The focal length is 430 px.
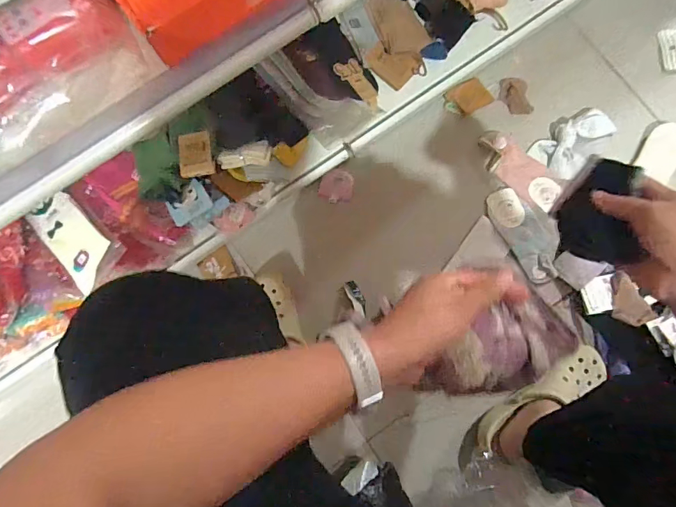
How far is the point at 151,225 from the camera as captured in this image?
26.45 inches

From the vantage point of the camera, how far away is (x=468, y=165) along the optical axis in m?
0.827

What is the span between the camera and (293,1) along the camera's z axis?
0.431m

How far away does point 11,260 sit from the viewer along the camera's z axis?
623 mm

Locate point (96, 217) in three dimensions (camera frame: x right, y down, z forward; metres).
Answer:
(-0.365, -0.054, 0.642)

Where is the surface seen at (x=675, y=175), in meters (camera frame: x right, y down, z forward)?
(0.664, -0.154, 0.837)

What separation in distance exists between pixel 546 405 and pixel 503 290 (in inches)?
16.92

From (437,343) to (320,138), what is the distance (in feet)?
1.521

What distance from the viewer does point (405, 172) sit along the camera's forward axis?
32.59 inches

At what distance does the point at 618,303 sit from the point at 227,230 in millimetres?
683

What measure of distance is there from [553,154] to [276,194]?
0.537 meters

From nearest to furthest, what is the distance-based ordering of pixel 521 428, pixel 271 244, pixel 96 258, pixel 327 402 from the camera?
pixel 327 402 < pixel 96 258 < pixel 521 428 < pixel 271 244

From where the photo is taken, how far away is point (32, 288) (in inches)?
24.90

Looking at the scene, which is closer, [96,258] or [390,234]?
[96,258]

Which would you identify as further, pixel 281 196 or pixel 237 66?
pixel 281 196

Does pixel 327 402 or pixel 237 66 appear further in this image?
pixel 237 66

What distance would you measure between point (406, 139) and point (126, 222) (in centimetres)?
52.4

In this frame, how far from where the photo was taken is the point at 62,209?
25.44 inches

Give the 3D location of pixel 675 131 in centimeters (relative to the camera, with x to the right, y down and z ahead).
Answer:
(64.6, -23.3, 81.5)

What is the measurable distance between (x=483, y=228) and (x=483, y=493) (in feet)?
1.529

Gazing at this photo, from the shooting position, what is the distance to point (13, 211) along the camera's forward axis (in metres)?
0.435

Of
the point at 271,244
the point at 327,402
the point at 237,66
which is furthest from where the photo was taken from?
the point at 271,244

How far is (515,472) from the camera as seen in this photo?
28.14 inches
